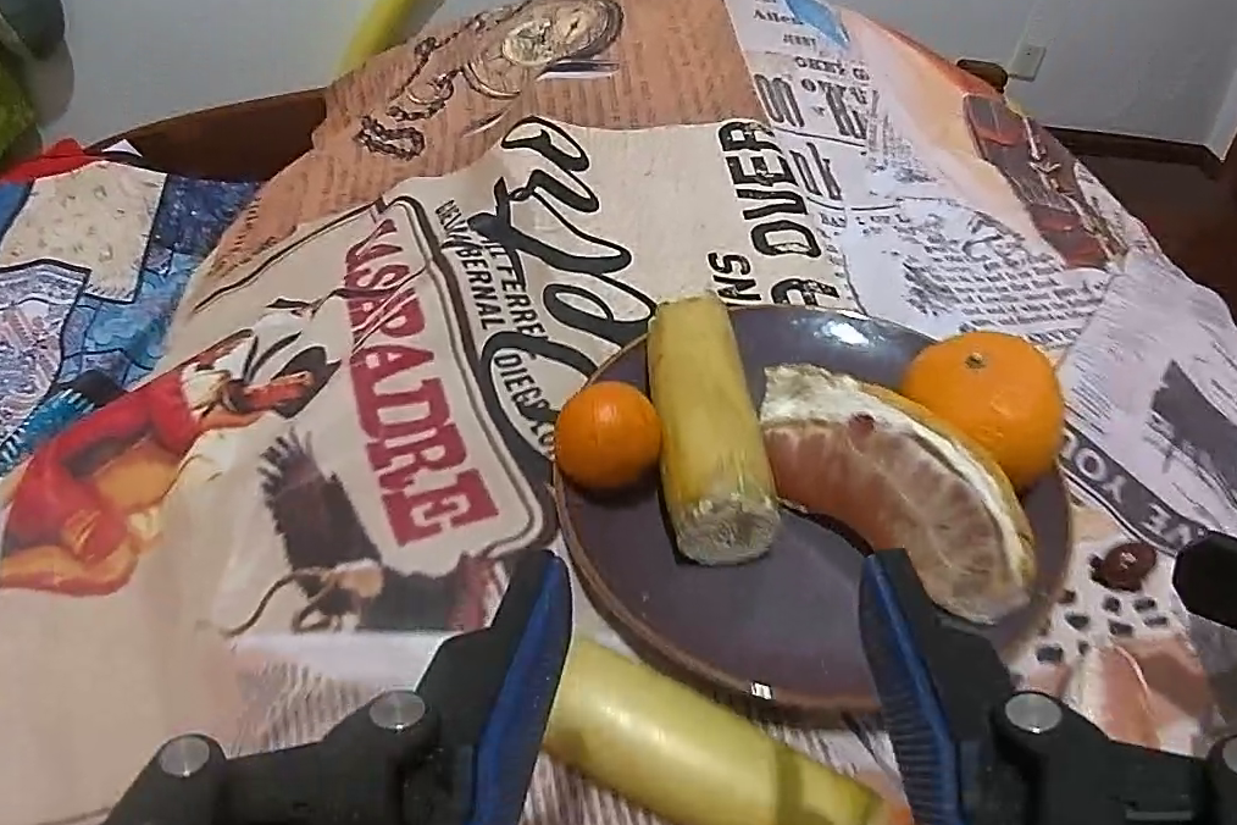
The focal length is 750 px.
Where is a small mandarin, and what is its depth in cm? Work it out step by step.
Location: (608, 433)
Edge pixels: (608, 381), (608, 491)
Size in pixels = 491 - 381 = 110 px
Physical size ≈ 3.7 cm
Depth = focal length × physical size / size in pixels = 750 × 3.7 / 110 = 25.2 cm
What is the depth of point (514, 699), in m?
0.08
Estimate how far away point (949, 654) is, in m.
0.09
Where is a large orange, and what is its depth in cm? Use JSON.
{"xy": [985, 389], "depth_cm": 26.0}
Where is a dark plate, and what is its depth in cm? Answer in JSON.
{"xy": [814, 640], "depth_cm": 23.4}
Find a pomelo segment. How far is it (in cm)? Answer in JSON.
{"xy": [902, 493], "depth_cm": 24.5}
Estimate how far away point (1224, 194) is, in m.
1.94
